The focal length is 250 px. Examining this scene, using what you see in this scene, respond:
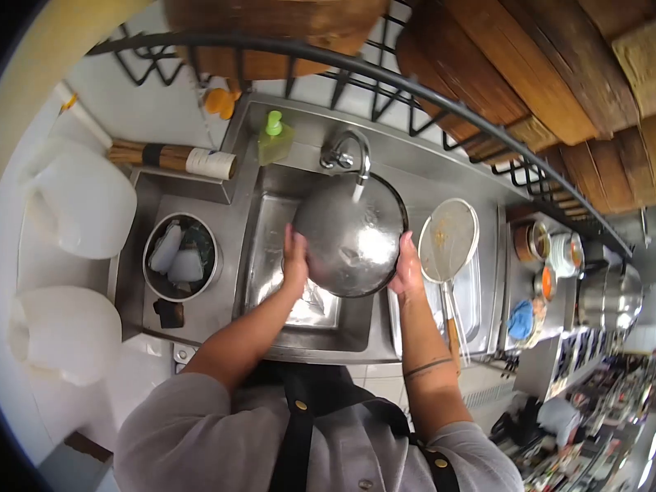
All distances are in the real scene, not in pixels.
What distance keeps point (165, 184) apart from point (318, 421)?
62.0 cm

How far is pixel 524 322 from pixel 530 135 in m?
0.912

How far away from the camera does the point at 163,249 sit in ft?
1.461

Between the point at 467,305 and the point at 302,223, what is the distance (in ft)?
1.964

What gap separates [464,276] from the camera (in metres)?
0.748

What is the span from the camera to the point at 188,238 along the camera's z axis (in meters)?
0.536

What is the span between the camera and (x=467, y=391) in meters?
1.677

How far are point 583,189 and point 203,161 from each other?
54.0 centimetres

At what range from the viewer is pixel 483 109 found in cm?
10.5

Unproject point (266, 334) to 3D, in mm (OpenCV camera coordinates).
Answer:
(-116, 163, 442)

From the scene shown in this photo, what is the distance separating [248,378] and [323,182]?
49.1cm

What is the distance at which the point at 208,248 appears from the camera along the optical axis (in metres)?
0.555

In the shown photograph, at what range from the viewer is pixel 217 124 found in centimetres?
39.6

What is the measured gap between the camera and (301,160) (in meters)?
0.660

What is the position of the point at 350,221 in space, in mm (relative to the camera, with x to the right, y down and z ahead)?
(43, -47, 487)

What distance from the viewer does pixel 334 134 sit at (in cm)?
59.9

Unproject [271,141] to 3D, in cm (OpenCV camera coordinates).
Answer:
(-13.9, -24.7, 56.0)

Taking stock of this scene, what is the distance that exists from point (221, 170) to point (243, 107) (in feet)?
0.605
